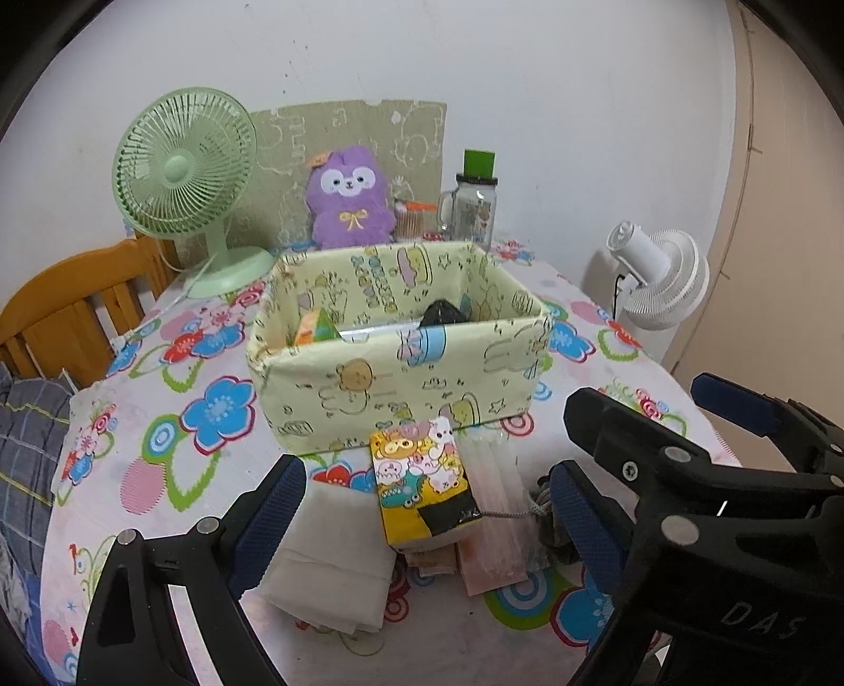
Question: Suppose the image is a map with north at the top. Is the pink mask packet @ (495, 522) north of the purple plush?
Answer: no

Question: Adding atmospheric haze in post, where far objects fade toward gray, which of the green lid or the green-orange packet @ (313, 329) would fade more toward gray?
Answer: the green lid

Question: Which way would a fan aimed from the green desk fan @ (184, 179) at the green-orange packet @ (313, 329) push the air, right or left as seen by the camera?
Answer: right

Question: If I poke the right side of the pink mask packet @ (495, 522), as seen in the image, does it move closer to the purple plush?
Answer: yes

Question: For the shortest reach from an image edge to the green desk fan @ (184, 179), should the arm enter from the left or right edge?
Answer: left

Question: If the image were flipped only top to bottom, which side of the green-orange packet @ (313, 329) would the green lid be on, left or right?
Answer: right

